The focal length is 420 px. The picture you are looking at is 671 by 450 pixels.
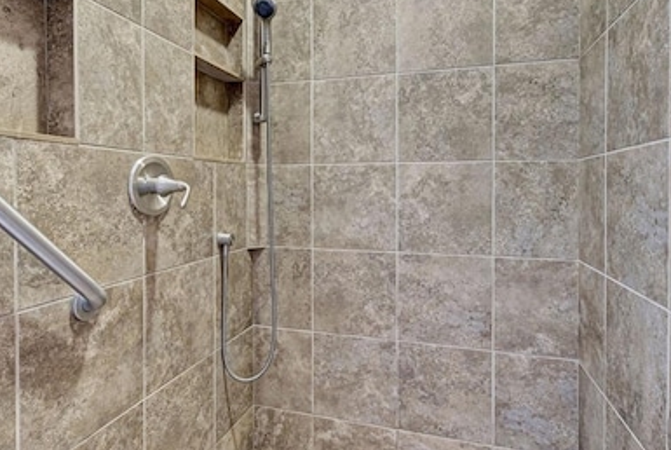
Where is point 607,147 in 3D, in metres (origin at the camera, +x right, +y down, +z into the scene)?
(0.65, -0.19, 1.03)

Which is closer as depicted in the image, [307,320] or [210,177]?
[210,177]

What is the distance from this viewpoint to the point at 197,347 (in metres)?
1.21

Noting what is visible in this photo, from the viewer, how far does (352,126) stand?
1.39 metres

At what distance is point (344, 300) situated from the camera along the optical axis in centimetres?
146

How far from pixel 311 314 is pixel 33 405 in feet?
2.89

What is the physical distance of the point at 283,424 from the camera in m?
1.56

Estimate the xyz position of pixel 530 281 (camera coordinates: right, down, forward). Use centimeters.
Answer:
(59, 16, 133)

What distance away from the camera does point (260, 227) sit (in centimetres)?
149

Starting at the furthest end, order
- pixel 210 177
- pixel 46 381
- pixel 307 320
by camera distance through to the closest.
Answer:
pixel 307 320, pixel 210 177, pixel 46 381

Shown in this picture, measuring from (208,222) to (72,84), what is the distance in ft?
1.84

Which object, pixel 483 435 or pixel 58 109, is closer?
pixel 58 109

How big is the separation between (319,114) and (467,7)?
1.88ft

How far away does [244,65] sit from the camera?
1.40m

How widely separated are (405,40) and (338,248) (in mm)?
724

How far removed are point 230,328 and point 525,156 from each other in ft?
3.55

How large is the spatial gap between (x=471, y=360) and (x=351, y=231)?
1.82 ft

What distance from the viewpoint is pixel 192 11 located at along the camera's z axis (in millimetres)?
1099

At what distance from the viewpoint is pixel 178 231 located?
3.62 feet

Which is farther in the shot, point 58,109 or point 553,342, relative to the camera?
point 553,342

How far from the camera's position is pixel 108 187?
0.87 meters

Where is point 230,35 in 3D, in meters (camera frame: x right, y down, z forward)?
(-0.37, -0.67, 1.40)

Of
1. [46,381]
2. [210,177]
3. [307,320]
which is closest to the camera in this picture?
[46,381]
